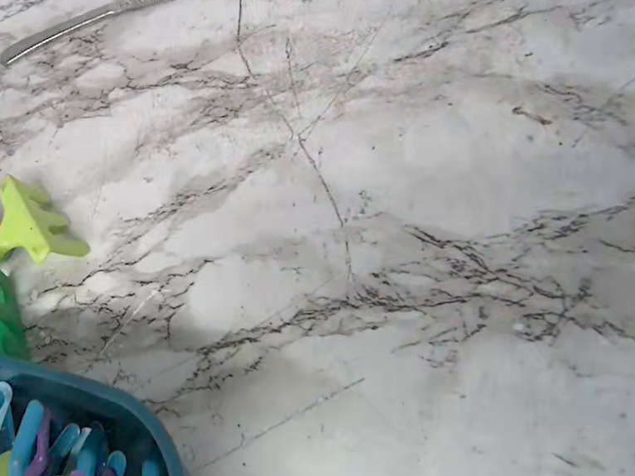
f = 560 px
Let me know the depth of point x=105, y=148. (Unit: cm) roughly 38.9 cm
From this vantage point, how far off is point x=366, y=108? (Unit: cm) roughly 37.6 cm
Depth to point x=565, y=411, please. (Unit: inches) roughly 11.7 in
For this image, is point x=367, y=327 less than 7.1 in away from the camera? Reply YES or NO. NO
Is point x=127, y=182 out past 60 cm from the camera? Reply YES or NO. NO
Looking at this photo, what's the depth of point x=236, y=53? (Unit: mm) roughly 411 mm
